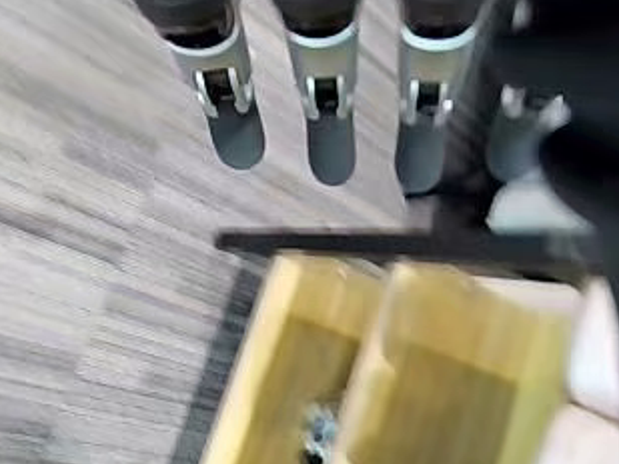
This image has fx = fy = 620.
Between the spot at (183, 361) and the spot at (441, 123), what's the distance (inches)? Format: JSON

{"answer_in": 25.2}

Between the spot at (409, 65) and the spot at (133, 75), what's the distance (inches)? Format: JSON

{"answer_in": 24.1}

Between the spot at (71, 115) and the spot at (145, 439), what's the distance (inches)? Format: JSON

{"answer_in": 13.9}

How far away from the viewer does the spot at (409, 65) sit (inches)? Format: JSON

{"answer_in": 5.9}

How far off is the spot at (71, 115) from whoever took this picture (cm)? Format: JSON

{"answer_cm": 68.3}

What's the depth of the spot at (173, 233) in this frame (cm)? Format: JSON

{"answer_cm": 74.3}

